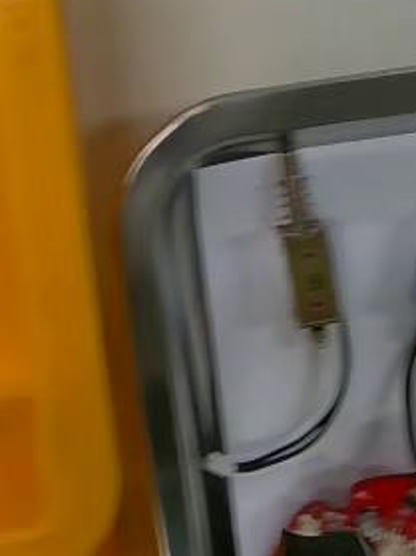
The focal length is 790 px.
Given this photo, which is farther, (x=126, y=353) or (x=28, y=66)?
(x=126, y=353)

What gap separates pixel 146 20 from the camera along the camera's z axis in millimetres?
226

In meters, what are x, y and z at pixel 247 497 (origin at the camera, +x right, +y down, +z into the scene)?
(0.012, 0.073, 0.275)

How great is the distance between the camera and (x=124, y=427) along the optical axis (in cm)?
26.1

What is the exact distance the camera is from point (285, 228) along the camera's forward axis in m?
0.248

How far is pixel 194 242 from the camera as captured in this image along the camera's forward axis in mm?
244

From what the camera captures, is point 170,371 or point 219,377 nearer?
point 170,371

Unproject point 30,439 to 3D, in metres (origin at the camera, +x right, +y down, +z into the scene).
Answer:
(-0.052, 0.047, 0.231)

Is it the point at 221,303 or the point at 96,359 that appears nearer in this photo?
the point at 96,359

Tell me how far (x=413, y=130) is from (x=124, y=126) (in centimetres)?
8.8

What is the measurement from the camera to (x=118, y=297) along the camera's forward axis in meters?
0.243

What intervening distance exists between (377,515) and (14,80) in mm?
185

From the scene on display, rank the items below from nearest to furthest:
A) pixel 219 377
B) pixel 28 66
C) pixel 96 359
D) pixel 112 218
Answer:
pixel 28 66, pixel 96 359, pixel 112 218, pixel 219 377

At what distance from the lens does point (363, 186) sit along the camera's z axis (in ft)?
0.816

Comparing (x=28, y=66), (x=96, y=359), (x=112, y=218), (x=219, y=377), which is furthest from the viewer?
(x=219, y=377)

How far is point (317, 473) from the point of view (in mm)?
276

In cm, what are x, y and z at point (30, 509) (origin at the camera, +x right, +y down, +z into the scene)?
(-4.5, 5.9, 20.2)

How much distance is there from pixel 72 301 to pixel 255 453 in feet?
0.379

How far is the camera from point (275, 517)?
0.916 ft

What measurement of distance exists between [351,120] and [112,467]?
0.108 metres

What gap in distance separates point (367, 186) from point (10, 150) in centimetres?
12.3

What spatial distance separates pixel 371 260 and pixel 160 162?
0.269 feet

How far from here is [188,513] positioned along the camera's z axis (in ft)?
0.827
